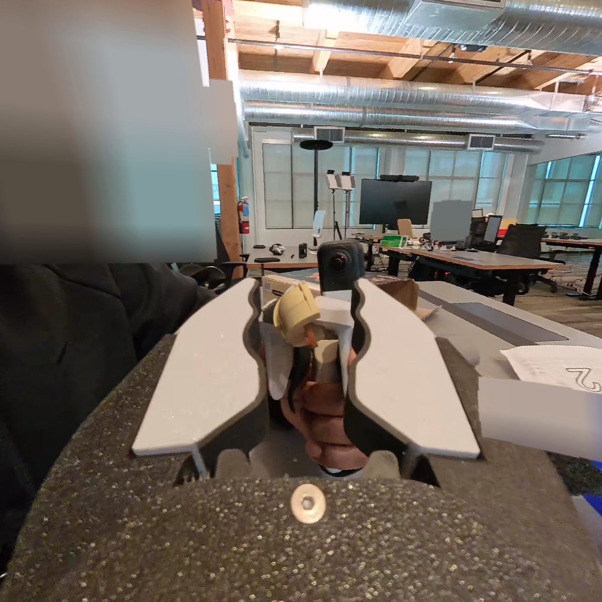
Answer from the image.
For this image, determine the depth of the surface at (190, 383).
7.6 centimeters.

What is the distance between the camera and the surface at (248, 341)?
9.3 centimeters.

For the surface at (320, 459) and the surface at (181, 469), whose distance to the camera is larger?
The surface at (320, 459).

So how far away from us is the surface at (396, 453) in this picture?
6.4 centimeters.

